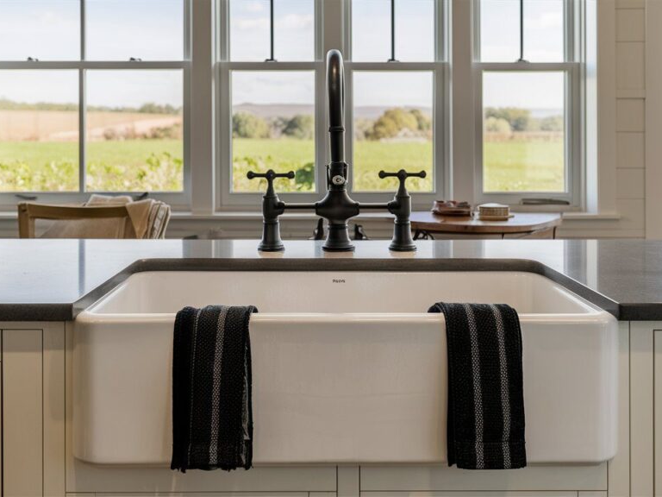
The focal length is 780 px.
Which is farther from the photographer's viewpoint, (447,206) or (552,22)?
(552,22)

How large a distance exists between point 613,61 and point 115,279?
420 centimetres

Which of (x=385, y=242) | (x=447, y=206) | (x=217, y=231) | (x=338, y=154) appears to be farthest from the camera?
(x=217, y=231)

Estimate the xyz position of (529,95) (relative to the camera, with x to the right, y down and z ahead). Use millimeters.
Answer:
(1276, -983, 4980)

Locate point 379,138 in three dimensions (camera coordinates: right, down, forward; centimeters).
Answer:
(31, -70, 497)

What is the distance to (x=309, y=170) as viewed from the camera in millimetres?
4966

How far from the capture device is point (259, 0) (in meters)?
4.92

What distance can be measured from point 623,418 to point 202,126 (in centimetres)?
409

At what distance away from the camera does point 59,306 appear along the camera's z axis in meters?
0.96

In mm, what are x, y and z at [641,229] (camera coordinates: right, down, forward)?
(1918, -120, 4778)

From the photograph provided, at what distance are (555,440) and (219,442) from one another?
0.40m

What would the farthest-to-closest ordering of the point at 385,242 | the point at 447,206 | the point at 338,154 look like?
the point at 447,206
the point at 385,242
the point at 338,154

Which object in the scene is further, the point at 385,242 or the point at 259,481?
the point at 385,242

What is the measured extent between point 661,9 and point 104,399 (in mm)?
4684

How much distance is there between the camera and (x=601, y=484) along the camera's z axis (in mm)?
949

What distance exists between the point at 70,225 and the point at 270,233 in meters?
2.14

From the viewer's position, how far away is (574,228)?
475 centimetres

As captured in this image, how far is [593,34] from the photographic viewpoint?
15.5ft

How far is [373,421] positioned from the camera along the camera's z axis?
93 centimetres

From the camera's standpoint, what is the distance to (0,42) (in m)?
4.92

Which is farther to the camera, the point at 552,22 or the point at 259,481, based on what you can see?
the point at 552,22

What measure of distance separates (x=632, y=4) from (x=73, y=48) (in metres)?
3.46

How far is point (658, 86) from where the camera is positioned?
15.4 ft
